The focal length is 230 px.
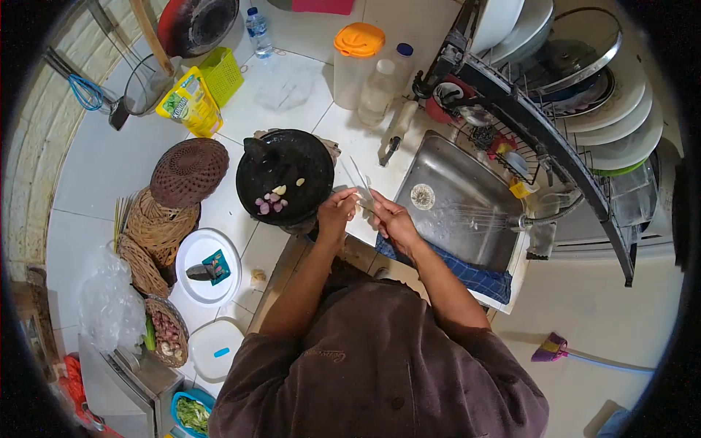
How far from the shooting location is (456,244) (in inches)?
29.23

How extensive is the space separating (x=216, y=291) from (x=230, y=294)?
4.2 centimetres

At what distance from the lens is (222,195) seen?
0.56 m

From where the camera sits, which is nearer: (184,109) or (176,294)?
(184,109)

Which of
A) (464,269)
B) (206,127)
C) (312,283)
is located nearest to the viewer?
(312,283)

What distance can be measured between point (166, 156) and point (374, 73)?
0.60m

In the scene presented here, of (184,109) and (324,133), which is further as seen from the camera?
(324,133)

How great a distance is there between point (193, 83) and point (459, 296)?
77.4cm

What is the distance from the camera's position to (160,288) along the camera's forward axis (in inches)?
16.94

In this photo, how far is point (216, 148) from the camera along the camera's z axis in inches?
21.87

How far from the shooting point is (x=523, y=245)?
613 millimetres

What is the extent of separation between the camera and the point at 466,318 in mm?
333

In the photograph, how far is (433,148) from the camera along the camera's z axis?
0.73 metres

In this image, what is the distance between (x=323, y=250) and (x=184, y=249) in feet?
1.35

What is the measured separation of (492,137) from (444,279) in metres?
0.40

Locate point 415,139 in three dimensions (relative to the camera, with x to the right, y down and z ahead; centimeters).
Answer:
(20.9, -22.6, 62.6)

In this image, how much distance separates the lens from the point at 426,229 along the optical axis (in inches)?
28.92

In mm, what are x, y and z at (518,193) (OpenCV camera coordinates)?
(611, -77, 620)

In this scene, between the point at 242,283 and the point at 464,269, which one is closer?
the point at 242,283

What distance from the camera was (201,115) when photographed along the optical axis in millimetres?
481

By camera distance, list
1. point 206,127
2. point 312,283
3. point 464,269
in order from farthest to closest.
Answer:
point 464,269
point 206,127
point 312,283

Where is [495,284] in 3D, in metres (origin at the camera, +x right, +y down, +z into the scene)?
(0.484, 0.224, 0.583)

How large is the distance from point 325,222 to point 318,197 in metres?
0.12
